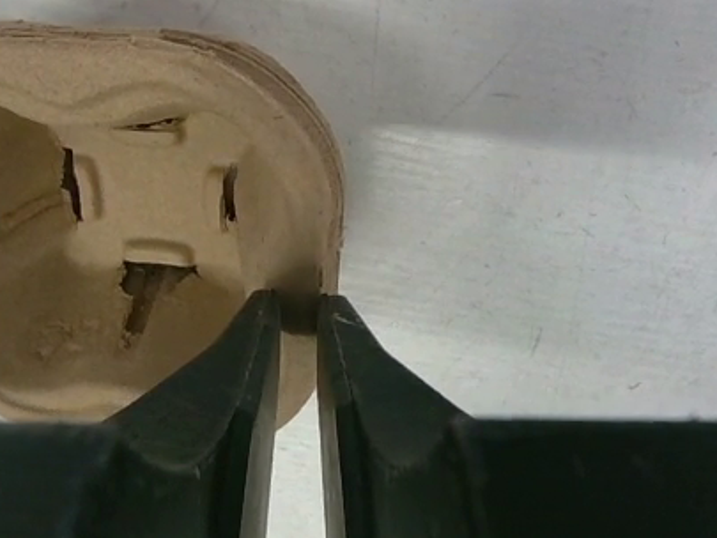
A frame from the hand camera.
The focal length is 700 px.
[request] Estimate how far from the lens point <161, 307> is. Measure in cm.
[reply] 18.2 cm
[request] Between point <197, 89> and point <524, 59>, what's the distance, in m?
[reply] 0.093 m
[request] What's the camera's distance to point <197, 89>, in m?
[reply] 0.124 m
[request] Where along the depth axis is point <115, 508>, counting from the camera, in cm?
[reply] 3.8 cm
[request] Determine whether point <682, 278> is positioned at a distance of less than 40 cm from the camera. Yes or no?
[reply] yes
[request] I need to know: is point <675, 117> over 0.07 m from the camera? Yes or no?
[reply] yes
